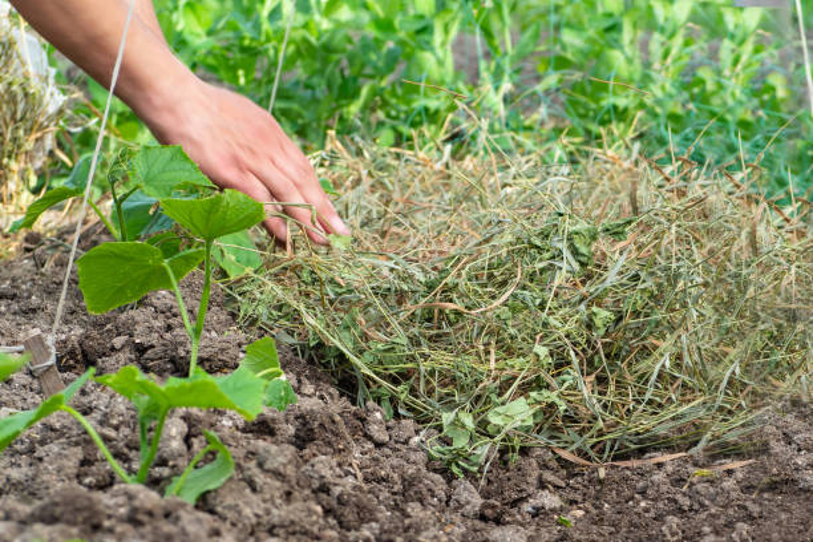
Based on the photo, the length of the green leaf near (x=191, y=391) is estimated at 12.1 cm.
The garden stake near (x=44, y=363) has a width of 2.2 cm.
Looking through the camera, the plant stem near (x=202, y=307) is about 106.9 cm away.
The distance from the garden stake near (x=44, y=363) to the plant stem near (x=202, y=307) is 14.3 cm.
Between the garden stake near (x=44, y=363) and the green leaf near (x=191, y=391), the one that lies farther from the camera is the garden stake.
